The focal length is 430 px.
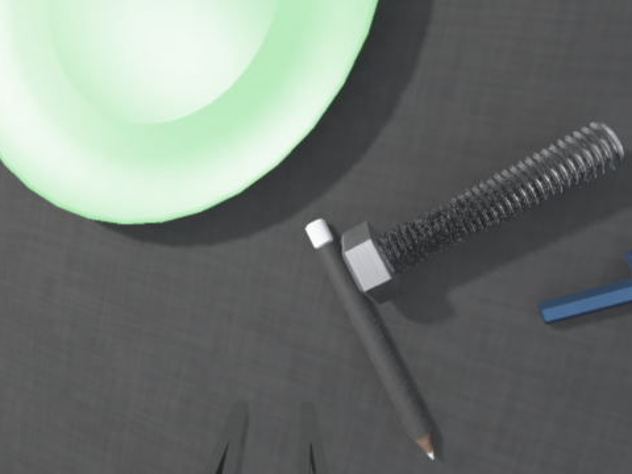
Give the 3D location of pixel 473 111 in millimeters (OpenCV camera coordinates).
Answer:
(71, -56, 194)

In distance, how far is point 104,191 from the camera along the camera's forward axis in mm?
232

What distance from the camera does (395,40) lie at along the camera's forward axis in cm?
20.3

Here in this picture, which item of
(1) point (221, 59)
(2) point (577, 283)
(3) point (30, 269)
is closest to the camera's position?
(2) point (577, 283)

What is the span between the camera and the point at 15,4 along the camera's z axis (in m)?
0.258

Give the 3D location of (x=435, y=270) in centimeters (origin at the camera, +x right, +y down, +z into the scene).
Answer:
(5.5, 1.5, 20.0)

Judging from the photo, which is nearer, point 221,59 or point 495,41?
point 495,41

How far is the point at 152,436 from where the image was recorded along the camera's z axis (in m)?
0.248

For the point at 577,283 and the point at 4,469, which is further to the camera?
the point at 4,469

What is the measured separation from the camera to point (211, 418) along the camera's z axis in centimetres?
23.6

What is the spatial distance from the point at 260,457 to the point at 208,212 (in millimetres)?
134

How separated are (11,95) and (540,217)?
296 mm

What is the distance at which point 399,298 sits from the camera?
0.673ft

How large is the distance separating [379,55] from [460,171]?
67 mm

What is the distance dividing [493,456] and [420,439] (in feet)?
0.109

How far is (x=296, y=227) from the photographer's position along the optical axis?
219mm

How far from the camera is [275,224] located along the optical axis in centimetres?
22.3
